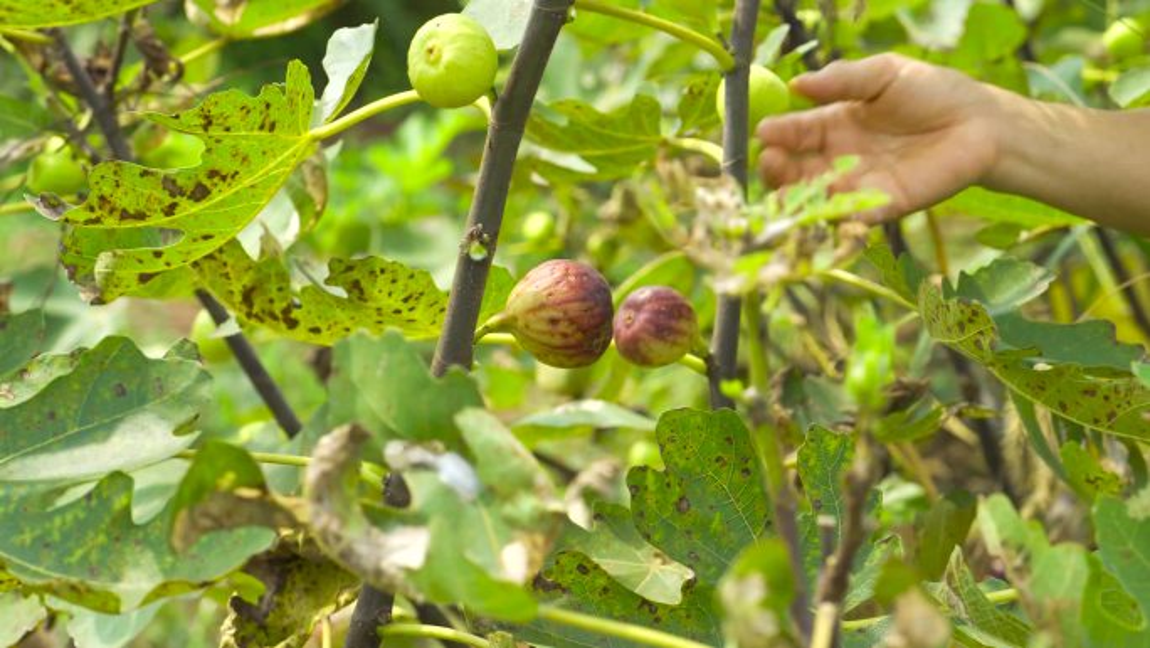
The ripe purple fig seen at 559,313 is approximately 5 cm in width.
The ripe purple fig seen at 559,313 lies at roughly 88 cm from the camera.
In camera coordinates, the leaf with brown spots seen at 330,302 has a depth of 94 cm.
From where the picture was taken, the yellowing fig leaf seen at 194,196 is about 88 cm away.
